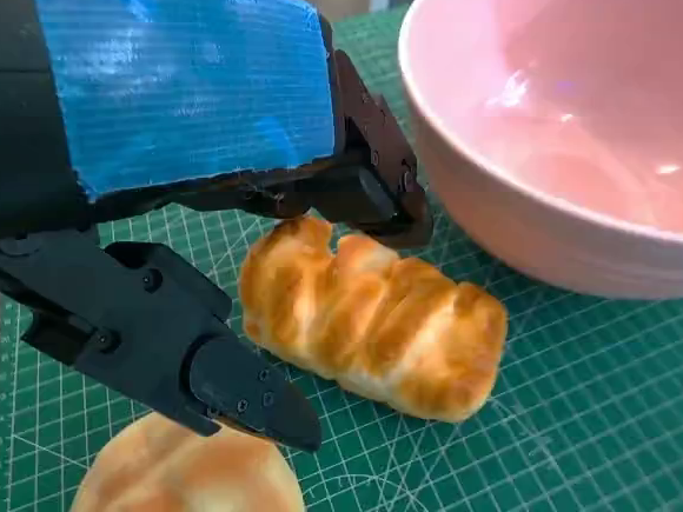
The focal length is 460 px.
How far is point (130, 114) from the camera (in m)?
0.060
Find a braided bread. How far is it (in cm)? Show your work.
Pixel: (375, 318)
Opposite edges: (243, 263), (497, 374)
Span in pixels = sqrt((497 - 243)**2 + (374 - 263)**2) = 277 px
Actual span ~ 10.9 cm
Distance from the camera = focal length * actual span / span in pixels = 460 * 10.9 / 277 = 18.1 cm
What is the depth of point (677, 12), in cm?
24.0
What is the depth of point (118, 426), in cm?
19.4
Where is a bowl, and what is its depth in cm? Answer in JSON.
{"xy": [575, 113], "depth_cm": 27.5}
